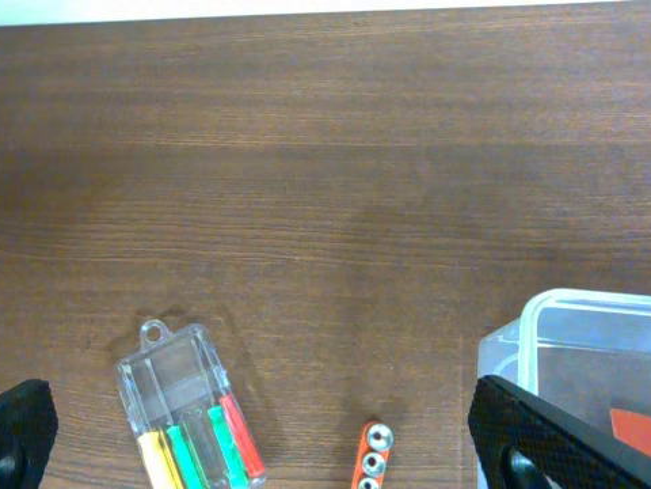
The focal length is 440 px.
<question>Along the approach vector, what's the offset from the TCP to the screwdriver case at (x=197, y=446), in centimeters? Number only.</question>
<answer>13.7</answer>
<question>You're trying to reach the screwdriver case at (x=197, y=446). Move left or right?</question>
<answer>left</answer>
